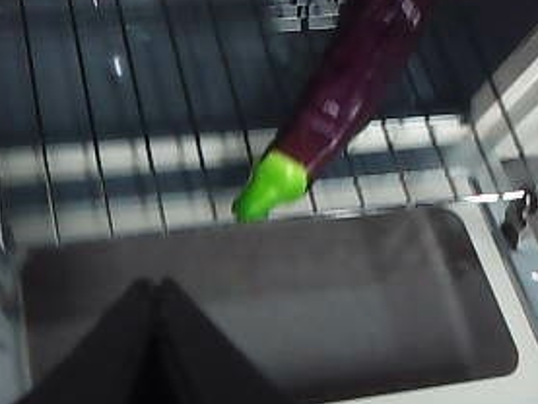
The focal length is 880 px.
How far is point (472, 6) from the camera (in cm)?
46.2
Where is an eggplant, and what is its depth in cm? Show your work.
Pixel: (385, 8)
Opposite edges: (311, 80), (373, 113)
Size in pixels = sqrt((373 - 311)^2 + (113 - 80)^2) = 70 px
Real size ≈ 3.1 cm
Distance from the camera = focal length * real size / size in pixels = 880 * 3.1 / 70 = 39.0 cm
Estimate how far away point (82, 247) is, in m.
0.456
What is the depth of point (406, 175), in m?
0.465
